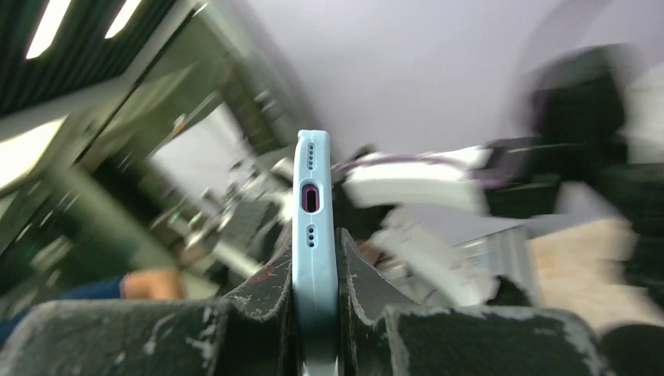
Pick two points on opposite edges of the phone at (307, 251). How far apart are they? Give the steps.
Physical span ≈ 1.2 cm
Edge pixels: (292, 253), (335, 250)
Span in pixels = sqrt((335 - 292)^2 + (253 - 250)^2) = 43 px
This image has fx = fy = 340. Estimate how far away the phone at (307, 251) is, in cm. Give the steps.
Distance = focal length * physical span / span in pixels = 340 * 1.2 / 43 = 9.5 cm
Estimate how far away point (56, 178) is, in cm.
458.1
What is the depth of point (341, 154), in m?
0.820
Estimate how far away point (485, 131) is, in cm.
68.9
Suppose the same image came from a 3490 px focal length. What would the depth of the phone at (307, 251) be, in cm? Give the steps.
Distance = focal length * physical span / span in pixels = 3490 * 1.2 / 43 = 97.4 cm
